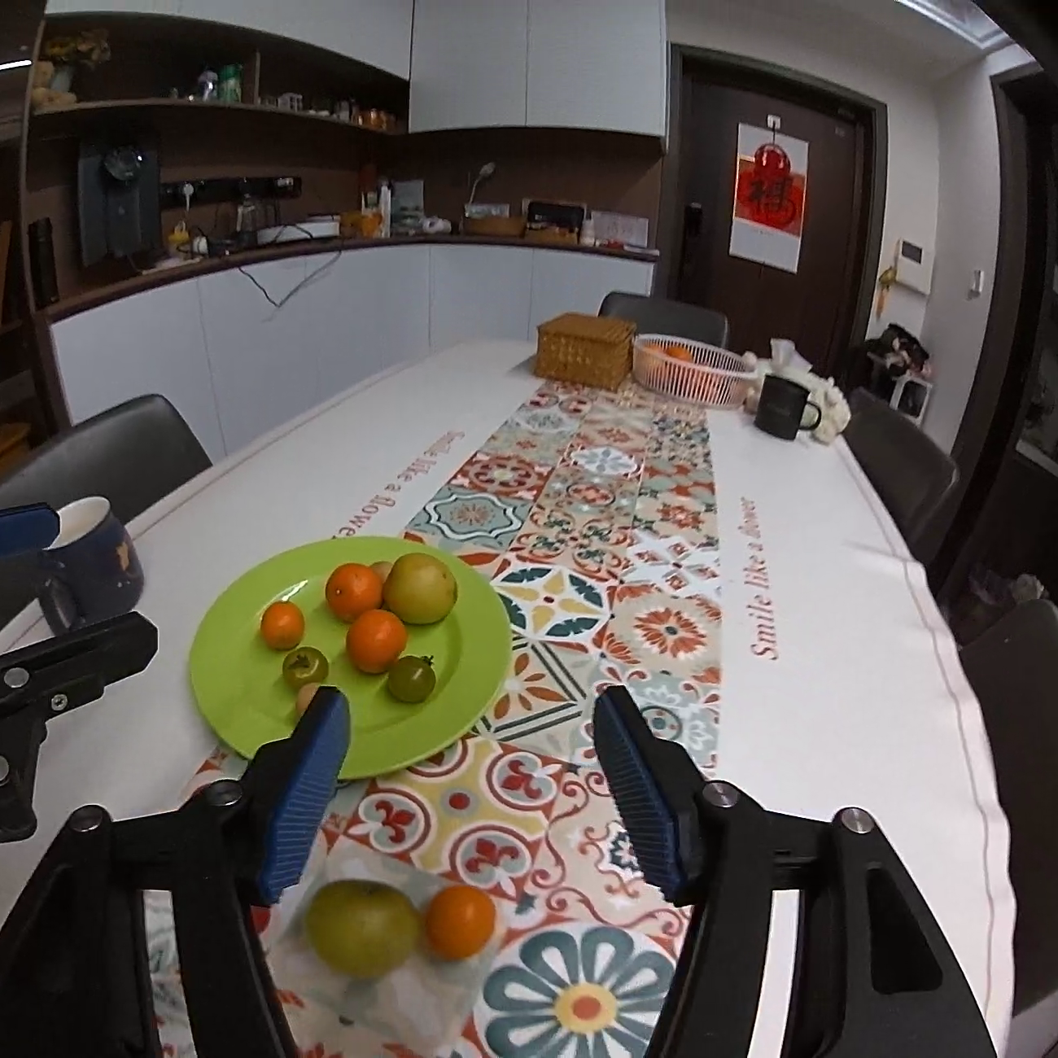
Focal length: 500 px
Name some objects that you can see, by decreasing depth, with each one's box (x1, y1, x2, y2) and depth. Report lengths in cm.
1. black chair: [598, 291, 729, 348]; 116.2 cm
2. woven basket: [535, 313, 636, 390]; 79.5 cm
3. white plastic basket: [633, 334, 756, 408]; 75.1 cm
4. black mug: [754, 374, 822, 440]; 68.3 cm
5. orange fruit: [325, 563, 383, 623]; 33.1 cm
6. green pear: [383, 552, 458, 625]; 32.7 cm
7. orange fruit: [260, 601, 305, 650]; 31.4 cm
8. black mug: [37, 496, 144, 635]; 30.9 cm
9. orange fruit: [346, 610, 408, 674]; 29.6 cm
10. green plate: [190, 537, 511, 779]; 28.9 cm
11. green tomato: [387, 656, 436, 704]; 28.7 cm
12. green tomato: [282, 646, 329, 690]; 28.5 cm
13. orange fruit: [425, 885, 496, 960]; 17.5 cm
14. green pear: [304, 879, 422, 980]; 15.7 cm

